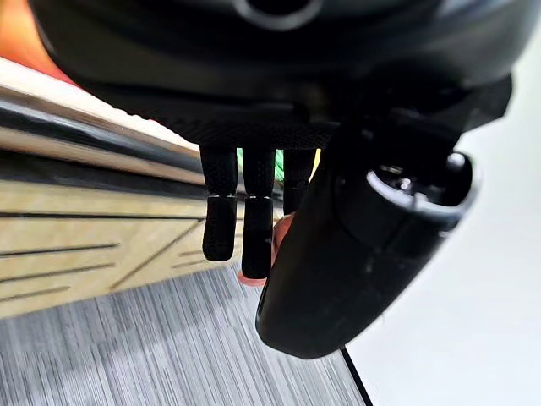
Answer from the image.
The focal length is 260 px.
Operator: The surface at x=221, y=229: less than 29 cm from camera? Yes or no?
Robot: Yes.
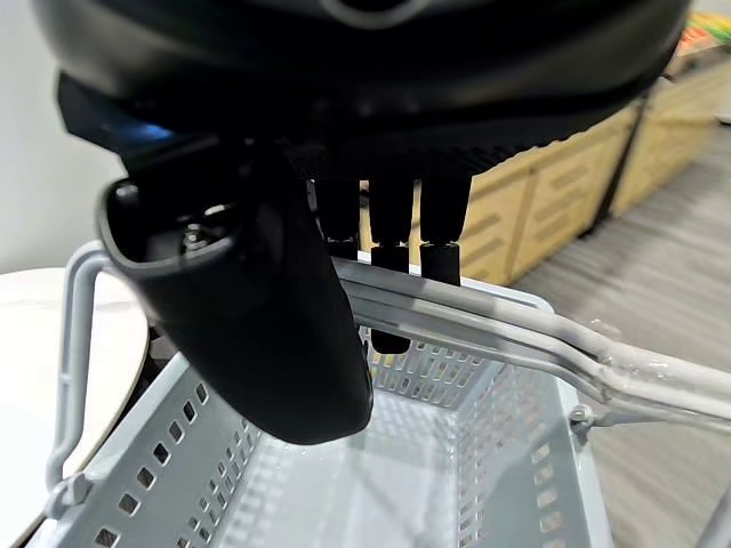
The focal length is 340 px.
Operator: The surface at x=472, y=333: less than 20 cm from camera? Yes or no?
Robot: Yes.
